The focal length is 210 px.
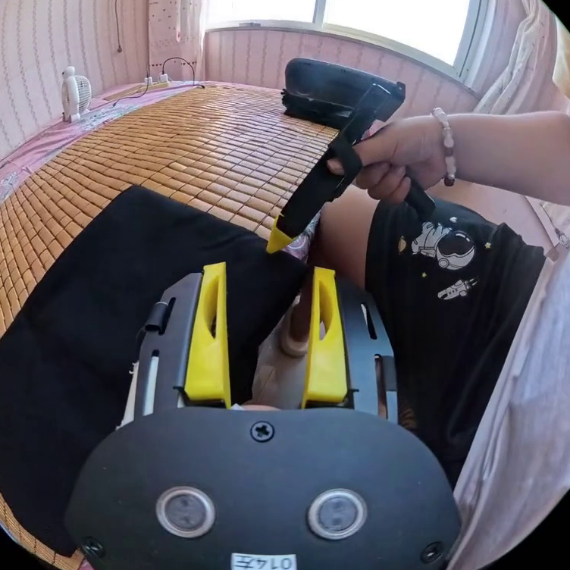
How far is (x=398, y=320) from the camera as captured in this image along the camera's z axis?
21.5 centimetres

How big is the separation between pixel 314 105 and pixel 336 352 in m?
0.701

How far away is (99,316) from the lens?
0.581ft

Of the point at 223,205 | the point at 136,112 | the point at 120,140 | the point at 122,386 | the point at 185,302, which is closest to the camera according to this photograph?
the point at 185,302

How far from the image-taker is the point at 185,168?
0.338 meters

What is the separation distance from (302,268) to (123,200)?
0.299 meters

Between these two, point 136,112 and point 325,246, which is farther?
point 136,112

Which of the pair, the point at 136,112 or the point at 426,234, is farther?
the point at 136,112

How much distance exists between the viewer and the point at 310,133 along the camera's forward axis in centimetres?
47.7

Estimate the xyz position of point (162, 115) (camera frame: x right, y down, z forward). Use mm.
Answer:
(-406, -560, 490)

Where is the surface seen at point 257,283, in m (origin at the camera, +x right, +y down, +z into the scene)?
(-0.029, -0.002, 0.221)

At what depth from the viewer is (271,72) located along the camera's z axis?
1.021 meters

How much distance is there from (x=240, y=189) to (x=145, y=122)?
0.538m

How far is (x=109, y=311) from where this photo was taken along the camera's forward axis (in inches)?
7.19

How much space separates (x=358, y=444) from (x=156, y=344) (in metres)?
0.075

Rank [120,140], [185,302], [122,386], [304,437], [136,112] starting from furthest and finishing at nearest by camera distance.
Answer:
1. [136,112]
2. [120,140]
3. [122,386]
4. [185,302]
5. [304,437]

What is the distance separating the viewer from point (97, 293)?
18.8cm

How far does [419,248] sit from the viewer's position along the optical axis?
0.200 meters

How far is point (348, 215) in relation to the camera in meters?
0.292

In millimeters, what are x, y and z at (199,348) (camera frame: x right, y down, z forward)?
(-31, 24, 72)

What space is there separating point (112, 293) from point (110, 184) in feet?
0.905

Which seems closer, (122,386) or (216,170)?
(122,386)

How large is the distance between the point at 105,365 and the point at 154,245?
0.496 feet
